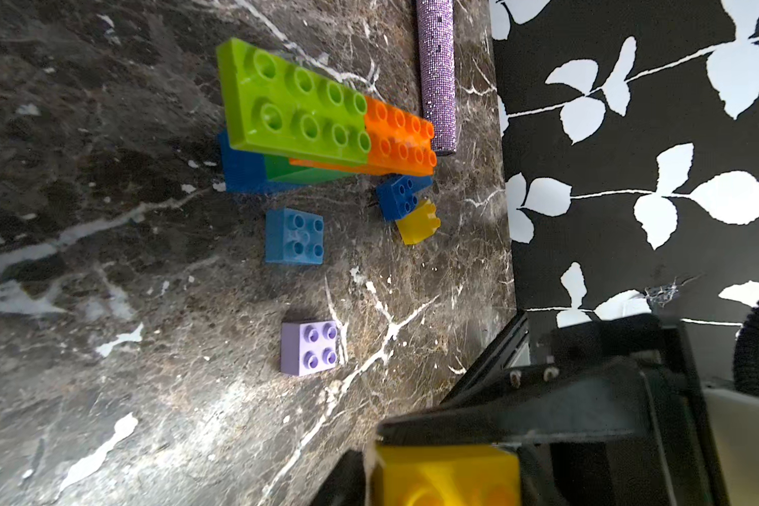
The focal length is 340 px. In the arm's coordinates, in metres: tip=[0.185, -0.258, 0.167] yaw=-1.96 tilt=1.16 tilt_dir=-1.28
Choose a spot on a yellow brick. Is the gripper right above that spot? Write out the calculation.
Yellow brick: pixel (448, 505)
Where the gripper would land: (160, 400)
Gap right in the image ~ -0.015 m (measured parallel to the ground, though from here the point appears right of the landing spot)
Gap up in the image ~ -0.001 m
Image right, in the arm's axes = (cos(yaw), sin(yaw)) = (cos(-1.96), sin(-1.96)) = (-0.379, -0.925)
Image up, in the arm's axes = (-sin(yaw), cos(yaw)) = (0.925, -0.379)
Move = gap right * image right + gap up * image up = -0.015 * (-0.379, -0.925) + (-0.001) * (0.925, -0.379) = (0.005, 0.014) m
Target = tip + move = (0.185, -0.258) + (0.005, 0.014) = (0.190, -0.244) m
Distance to move = sqrt(0.005**2 + 0.014**2) = 0.015 m
Lined up (within 0.02 m)? 0.015 < 0.02, so yes
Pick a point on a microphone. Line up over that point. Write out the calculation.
Microphone: pixel (435, 52)
Where the gripper would land: (160, 400)
Gap right in the image ~ 0.211 m
Gap up in the image ~ 0.311 m
Image right, in the arm's axes = (cos(yaw), sin(yaw)) = (cos(-1.96), sin(-1.96)) = (-0.379, -0.925)
Image up, in the arm's axes = (-sin(yaw), cos(yaw)) = (0.925, -0.379)
Move = gap right * image right + gap up * image up = 0.211 * (-0.379, -0.925) + 0.311 * (0.925, -0.379) = (0.208, -0.313) m
Target = tip + move = (0.185, -0.258) + (0.208, -0.313) = (0.393, -0.571) m
Distance to move = sqrt(0.208**2 + (-0.313)**2) = 0.376 m
Lined up before moving (within 0.02 m)? 0.376 >= 0.02, so no
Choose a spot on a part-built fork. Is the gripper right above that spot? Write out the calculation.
Part-built fork: pixel (321, 116)
Where the gripper would land: (160, 400)
Gap right in the image ~ 0.004 m
Gap up in the image ~ 0.115 m
Image right, in the arm's axes = (cos(yaw), sin(yaw)) = (cos(-1.96), sin(-1.96)) = (-0.379, -0.925)
Image up, in the arm's axes = (-sin(yaw), cos(yaw)) = (0.925, -0.379)
Move = gap right * image right + gap up * image up = 0.004 * (-0.379, -0.925) + 0.115 * (0.925, -0.379) = (0.105, -0.047) m
Target = tip + move = (0.185, -0.258) + (0.105, -0.047) = (0.290, -0.305) m
Distance to move = sqrt(0.105**2 + (-0.047)**2) = 0.115 m
Lined up (within 0.02 m)? 0.115 >= 0.02, so no
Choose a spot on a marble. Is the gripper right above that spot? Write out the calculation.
Marble: pixel (109, 289)
Where the gripper would land: (160, 400)
Gap right in the image ~ -0.025 m
Gap up in the image ~ 0.050 m
Image right, in the arm's axes = (cos(yaw), sin(yaw)) = (cos(-1.96), sin(-1.96)) = (-0.379, -0.925)
Image up, in the arm's axes = (-sin(yaw), cos(yaw)) = (0.925, -0.379)
Move = gap right * image right + gap up * image up = -0.025 * (-0.379, -0.925) + 0.050 * (0.925, -0.379) = (0.056, 0.004) m
Target = tip + move = (0.185, -0.258) + (0.056, 0.004) = (0.241, -0.254) m
Distance to move = sqrt(0.056**2 + 0.004**2) = 0.056 m
Lined up (within 0.02 m)? 0.056 >= 0.02, so no
